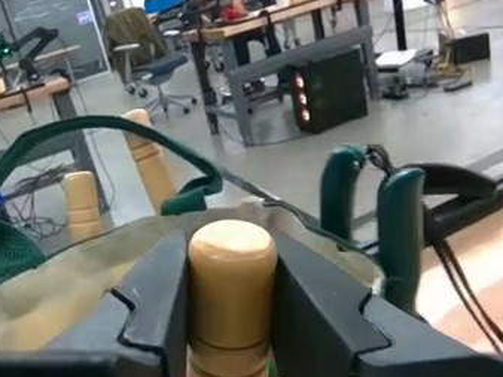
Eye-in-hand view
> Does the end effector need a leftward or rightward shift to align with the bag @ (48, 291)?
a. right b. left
b
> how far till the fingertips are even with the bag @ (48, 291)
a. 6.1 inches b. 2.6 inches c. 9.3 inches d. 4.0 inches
d
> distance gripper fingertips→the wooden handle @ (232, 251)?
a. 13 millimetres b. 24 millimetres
b
